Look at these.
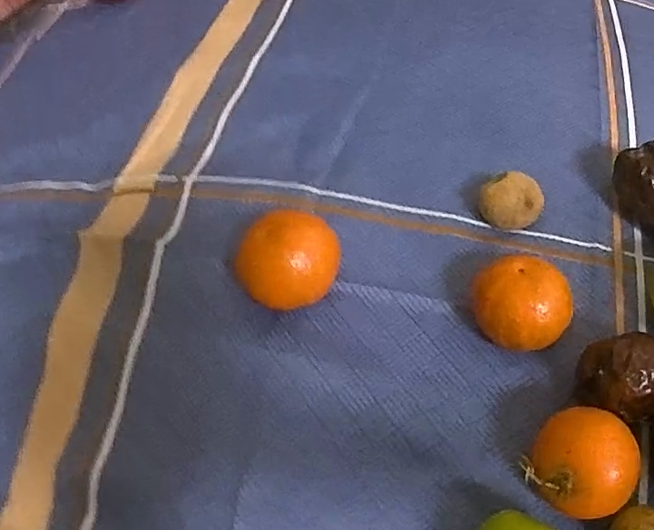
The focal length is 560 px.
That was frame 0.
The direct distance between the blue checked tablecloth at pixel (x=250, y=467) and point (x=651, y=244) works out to 18.9 cm.
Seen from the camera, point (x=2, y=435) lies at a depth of 21.1 cm.
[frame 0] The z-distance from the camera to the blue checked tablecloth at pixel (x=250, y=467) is 18.5 cm.
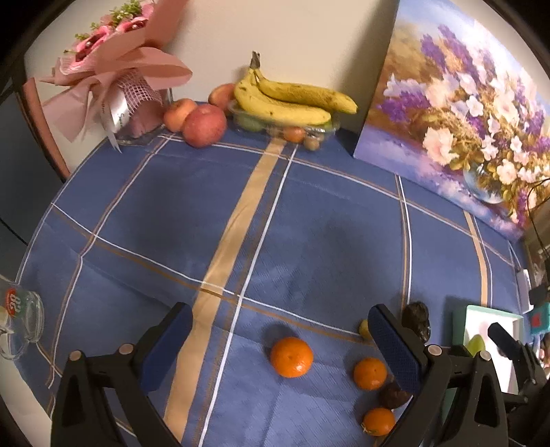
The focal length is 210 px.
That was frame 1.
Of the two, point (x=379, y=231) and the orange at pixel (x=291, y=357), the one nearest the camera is the orange at pixel (x=291, y=357).
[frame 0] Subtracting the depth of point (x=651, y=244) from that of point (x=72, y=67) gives 14.9 cm.
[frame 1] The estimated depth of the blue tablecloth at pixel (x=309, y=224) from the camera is 26.5 cm.
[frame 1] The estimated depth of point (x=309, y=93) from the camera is 28.6 cm.
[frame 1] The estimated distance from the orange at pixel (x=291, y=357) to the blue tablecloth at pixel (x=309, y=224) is 16.1 cm.
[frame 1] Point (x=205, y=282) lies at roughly 21.6 cm from the camera.
